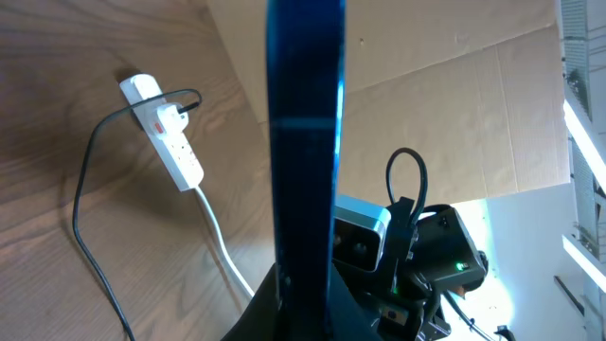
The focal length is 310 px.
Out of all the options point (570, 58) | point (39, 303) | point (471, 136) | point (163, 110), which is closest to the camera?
point (39, 303)

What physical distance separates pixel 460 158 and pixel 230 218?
25.05 inches

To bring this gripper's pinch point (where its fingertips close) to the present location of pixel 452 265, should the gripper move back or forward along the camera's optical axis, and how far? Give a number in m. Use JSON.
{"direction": "forward", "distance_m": 0.163}

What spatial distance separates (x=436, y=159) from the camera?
870 millimetres

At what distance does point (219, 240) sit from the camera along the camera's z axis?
622 millimetres

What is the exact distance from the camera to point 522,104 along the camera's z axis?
0.759 metres

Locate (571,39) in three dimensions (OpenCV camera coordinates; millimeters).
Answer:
(2398, -1185, 2742)

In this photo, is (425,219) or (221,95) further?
(221,95)

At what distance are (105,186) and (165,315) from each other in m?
0.210

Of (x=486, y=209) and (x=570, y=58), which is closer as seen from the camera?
(x=570, y=58)

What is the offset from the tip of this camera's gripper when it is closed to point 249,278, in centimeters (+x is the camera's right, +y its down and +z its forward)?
(-12.5, 20.8, 59.8)

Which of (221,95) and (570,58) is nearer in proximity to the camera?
(221,95)

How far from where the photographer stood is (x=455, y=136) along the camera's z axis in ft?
2.724

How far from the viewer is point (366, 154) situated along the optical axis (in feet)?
3.005

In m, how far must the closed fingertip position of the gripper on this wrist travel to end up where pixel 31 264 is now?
0.368

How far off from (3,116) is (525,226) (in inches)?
181.31

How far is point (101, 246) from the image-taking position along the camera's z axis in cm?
39.3

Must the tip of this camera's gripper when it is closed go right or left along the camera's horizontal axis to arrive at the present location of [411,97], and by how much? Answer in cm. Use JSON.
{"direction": "right", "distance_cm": 28.4}

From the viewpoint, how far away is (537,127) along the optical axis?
2.526 ft

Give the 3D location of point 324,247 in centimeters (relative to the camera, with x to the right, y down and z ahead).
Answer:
(0.4, 1.5, 6.1)

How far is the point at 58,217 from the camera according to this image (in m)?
0.354

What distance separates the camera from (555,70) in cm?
71.2

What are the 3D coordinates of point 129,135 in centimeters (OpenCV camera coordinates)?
(-27.6, -5.5, 47.9)

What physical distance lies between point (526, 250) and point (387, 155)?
403.8 cm

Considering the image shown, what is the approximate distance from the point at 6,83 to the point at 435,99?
0.825 meters

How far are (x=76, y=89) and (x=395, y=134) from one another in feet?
2.383

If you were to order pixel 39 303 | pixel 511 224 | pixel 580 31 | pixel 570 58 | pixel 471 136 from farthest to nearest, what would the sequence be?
1. pixel 511 224
2. pixel 570 58
3. pixel 580 31
4. pixel 471 136
5. pixel 39 303
